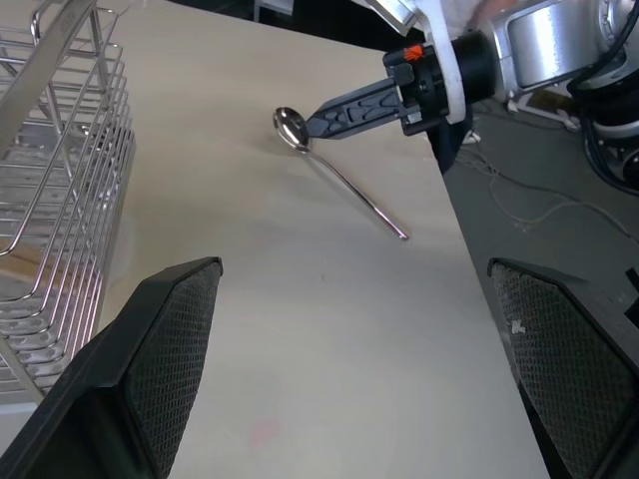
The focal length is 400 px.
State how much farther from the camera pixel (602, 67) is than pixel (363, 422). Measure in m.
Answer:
0.05 m.
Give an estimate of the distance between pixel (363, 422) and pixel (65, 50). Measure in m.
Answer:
0.21 m.
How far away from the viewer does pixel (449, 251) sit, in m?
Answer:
0.32 m.
